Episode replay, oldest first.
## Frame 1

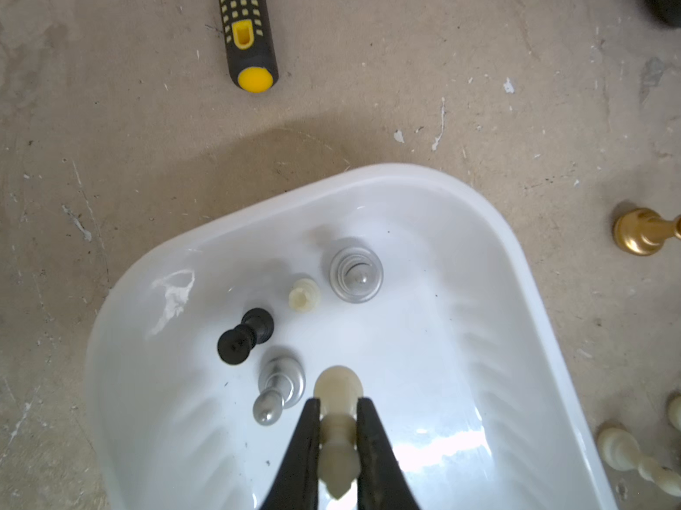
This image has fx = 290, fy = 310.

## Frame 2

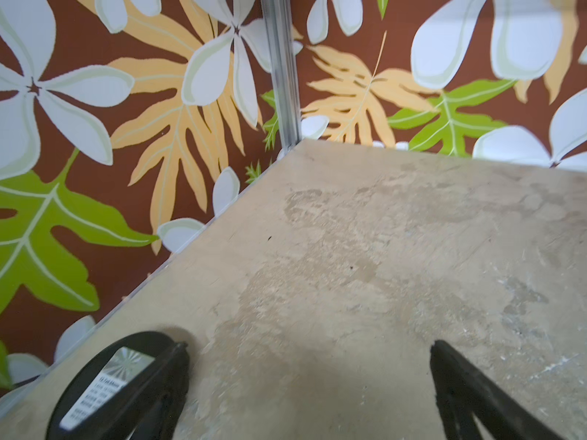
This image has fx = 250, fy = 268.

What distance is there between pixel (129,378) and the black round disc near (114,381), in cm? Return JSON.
{"result_cm": 1.0}
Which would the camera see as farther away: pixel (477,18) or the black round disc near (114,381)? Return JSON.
{"result": "pixel (477,18)"}
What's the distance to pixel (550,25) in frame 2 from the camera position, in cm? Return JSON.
{"result_cm": 28.8}
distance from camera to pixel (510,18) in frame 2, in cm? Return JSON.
{"result_cm": 30.2}
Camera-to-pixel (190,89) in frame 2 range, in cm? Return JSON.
{"result_cm": 33.2}
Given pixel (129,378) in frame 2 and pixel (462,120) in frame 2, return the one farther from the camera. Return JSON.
{"result": "pixel (462,120) in frame 2"}
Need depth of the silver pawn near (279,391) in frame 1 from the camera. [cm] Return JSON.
{"result_cm": 13.8}
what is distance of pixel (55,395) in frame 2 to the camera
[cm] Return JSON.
{"result_cm": 20.6}
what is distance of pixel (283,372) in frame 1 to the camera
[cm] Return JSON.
{"result_cm": 15.8}
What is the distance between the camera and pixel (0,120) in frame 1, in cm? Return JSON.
{"result_cm": 17.6}
